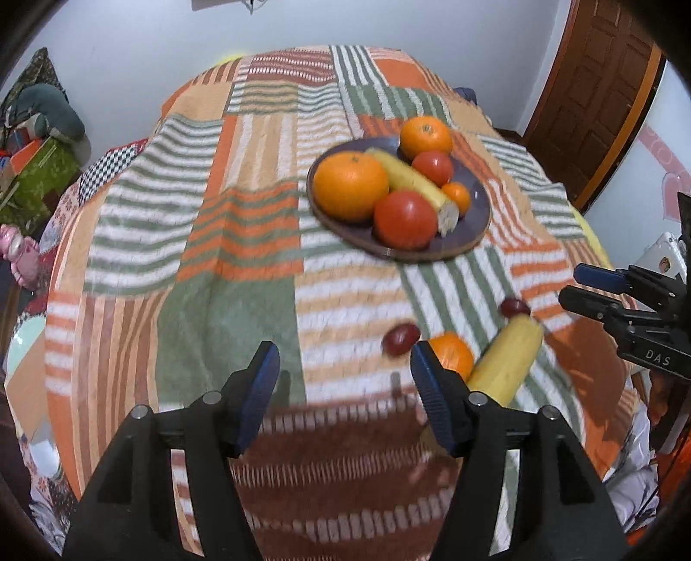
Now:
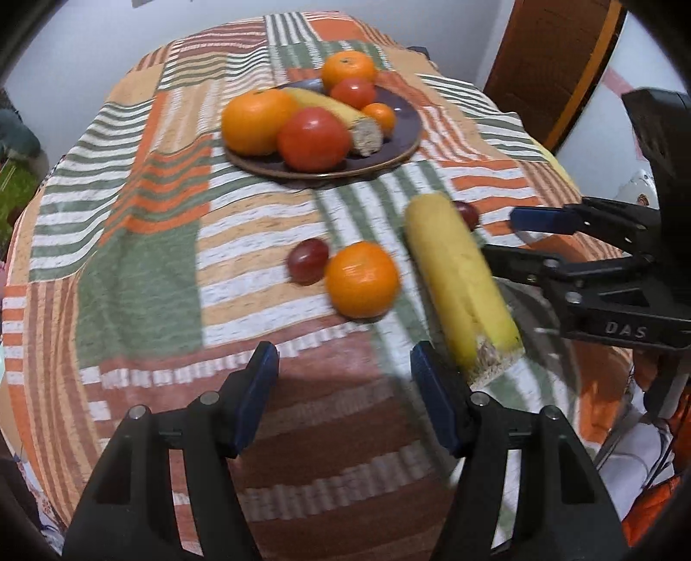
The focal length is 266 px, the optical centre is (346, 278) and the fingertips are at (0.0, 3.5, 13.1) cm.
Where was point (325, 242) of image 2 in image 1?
[417, 326]
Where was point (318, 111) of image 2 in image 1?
[414, 195]
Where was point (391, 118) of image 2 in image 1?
[466, 200]
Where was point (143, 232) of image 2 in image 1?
[232, 279]
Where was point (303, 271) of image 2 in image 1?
[399, 349]
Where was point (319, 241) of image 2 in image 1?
[413, 325]
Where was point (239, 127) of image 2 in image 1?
[335, 191]
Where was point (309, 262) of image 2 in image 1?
[405, 344]
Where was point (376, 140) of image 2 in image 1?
[453, 222]
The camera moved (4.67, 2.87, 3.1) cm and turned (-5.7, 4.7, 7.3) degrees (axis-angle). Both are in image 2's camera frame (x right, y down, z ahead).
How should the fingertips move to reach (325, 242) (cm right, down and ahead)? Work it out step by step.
In image 1: (417, 326)
Lens distortion: small
With the camera's turn undone = (417, 326) rotated by (5.7, -4.7, -7.3) degrees = (397, 291)
Disparity in x = 397 − 325 = 72 px
Pixels from centre = 397 − 346 = 51 px
Depth = (focal length × move right − pixels from centre × move ahead) / disparity = (266 × 4.67 − 51 × 3.1) / 72 = (1242.22 − 158.1) / 72 = 1084.12 / 72 = 15.1 cm
Right of the camera = (x − centre x) × depth / focal length = (325 − 346) × 15.1 / 266 = -1.2 cm
Down from the camera = (y − centre y) × depth / focal length = (242 − 278) × 15.1 / 266 = -2.0 cm
From the fingertips = (right, down, depth) − fingertips = (-1.2, -2.0, 15.1) − (0.0, 3.5, 13.1) = (-1.2, -5.5, 2.0) cm
If I closed now, would that point be between the fingertips? no
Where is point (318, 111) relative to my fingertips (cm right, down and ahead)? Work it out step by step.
In image 1: (414, 195)
Lens distortion: too large to triangulate
Depth by eye ≈ 15.7 cm
Right of the camera ≈ -1.9 cm
Down from the camera ≈ -11.6 cm
From the fingertips = (right, down, depth) − fingertips = (-1.9, -11.6, 15.7) − (0.0, 3.5, 13.1) = (-1.9, -15.1, 2.6) cm
If I closed now, would that point be between the fingertips? no
